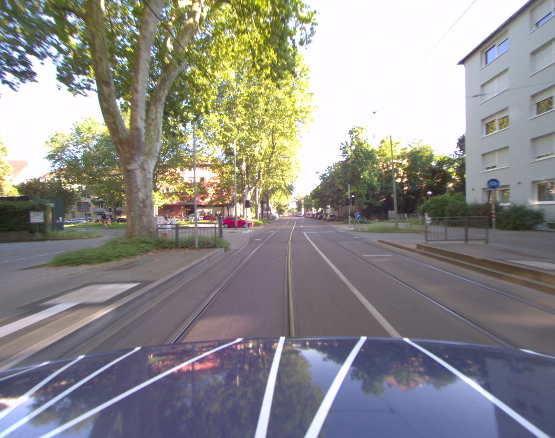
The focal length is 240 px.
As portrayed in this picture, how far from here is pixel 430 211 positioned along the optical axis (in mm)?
24707

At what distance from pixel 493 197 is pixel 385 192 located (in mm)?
25096

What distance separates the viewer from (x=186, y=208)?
226 feet

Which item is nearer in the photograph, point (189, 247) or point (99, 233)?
point (189, 247)

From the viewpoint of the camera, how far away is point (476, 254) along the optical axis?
281 inches

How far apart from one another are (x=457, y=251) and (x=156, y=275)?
28.9ft

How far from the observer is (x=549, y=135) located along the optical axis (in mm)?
14375

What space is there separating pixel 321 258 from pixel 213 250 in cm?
394

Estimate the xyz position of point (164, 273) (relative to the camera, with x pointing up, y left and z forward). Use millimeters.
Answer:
(-1295, 2679, 5784)

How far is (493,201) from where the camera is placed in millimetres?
18972

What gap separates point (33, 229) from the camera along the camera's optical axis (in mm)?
16315

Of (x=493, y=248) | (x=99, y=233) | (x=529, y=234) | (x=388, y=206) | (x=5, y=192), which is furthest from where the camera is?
(x=388, y=206)

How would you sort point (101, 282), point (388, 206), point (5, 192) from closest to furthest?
point (101, 282)
point (5, 192)
point (388, 206)

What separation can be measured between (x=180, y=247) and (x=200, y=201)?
206 feet

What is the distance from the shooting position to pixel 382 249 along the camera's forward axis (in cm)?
1029

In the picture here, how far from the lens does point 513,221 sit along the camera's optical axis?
15.0m

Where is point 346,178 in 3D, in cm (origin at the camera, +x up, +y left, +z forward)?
(598, -1020, 3501)

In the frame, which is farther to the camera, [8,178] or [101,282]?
[8,178]

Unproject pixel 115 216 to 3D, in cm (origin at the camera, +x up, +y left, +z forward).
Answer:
(53, 4123, 6225)

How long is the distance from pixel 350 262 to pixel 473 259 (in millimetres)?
3294

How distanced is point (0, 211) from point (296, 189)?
58.4 meters

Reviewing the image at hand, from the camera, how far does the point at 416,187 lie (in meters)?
42.9

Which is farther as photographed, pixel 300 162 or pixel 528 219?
pixel 300 162
